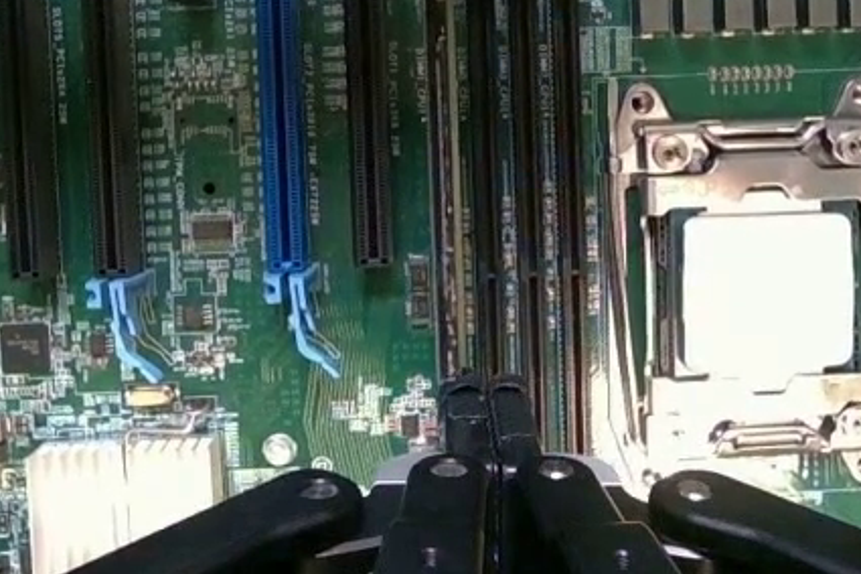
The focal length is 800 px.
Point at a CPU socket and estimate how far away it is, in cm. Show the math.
Location: (766, 339)
Endpoints: (761, 122), (767, 457)
Apparent size = sqrt((767 - 761)^2 + (457 - 122)^2) = 335 px
Real size: about 8.3 cm
Depth = focal length * real size / apparent size = 800 * 8.3 / 335 = 19.8 cm
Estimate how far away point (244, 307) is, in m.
0.197
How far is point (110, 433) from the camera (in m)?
0.197
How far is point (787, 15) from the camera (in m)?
0.192
